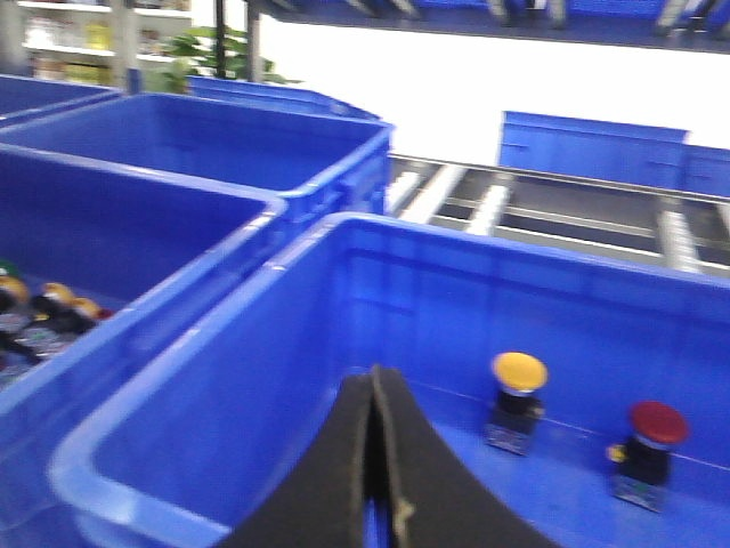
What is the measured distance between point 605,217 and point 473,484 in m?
0.91

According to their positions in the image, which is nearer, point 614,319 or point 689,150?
point 614,319

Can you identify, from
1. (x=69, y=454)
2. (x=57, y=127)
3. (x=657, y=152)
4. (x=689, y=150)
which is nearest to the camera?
(x=69, y=454)

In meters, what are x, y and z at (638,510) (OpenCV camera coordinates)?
(0.188, 0.174, 0.395)

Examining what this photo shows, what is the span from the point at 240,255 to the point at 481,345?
0.684ft

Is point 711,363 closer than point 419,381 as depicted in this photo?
Yes

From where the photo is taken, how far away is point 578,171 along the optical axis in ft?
3.59

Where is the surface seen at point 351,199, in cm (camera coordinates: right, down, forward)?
(-1.9, -6.7, 59.9)

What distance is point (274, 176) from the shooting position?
2.685 feet

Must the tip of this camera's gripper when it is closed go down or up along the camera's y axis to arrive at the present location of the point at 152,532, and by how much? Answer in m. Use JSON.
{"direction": "down", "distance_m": 0.063}

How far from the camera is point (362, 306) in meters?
0.49

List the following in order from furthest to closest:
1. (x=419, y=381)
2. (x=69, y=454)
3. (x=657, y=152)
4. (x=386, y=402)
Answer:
(x=657, y=152)
(x=419, y=381)
(x=69, y=454)
(x=386, y=402)

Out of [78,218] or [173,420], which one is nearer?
[173,420]

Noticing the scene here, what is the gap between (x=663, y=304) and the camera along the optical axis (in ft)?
1.28

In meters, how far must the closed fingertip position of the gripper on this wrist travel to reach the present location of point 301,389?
0.33

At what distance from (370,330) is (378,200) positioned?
0.796ft

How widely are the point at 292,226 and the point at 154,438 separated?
26.3cm

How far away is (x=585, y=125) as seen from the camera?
106.9cm

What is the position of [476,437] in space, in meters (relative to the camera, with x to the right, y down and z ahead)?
(0.086, 0.141, 0.452)

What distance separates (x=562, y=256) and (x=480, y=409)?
15.6 cm

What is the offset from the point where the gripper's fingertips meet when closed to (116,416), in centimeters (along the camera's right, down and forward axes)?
(-11.3, 3.6, 13.3)

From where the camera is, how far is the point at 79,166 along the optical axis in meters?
0.54

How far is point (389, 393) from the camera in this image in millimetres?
102

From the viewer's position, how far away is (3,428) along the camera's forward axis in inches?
10.15

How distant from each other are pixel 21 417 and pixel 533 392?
321mm

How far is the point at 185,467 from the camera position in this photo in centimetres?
30.2

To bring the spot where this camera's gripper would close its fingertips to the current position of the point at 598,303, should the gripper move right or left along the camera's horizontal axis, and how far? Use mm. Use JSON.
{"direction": "right", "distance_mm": 166}
